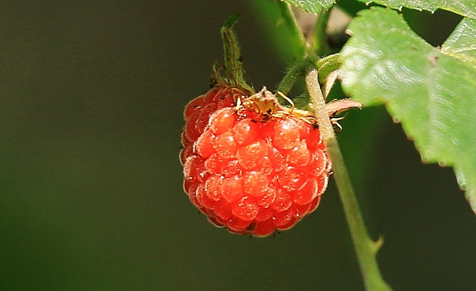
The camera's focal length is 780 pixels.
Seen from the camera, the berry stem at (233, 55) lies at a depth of 8.2 cm.
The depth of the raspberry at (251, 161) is 7.7 cm.
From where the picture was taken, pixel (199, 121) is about 8.2 cm away.
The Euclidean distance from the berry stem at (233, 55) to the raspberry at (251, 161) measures 1.2 cm.
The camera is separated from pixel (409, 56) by 7.4 cm.
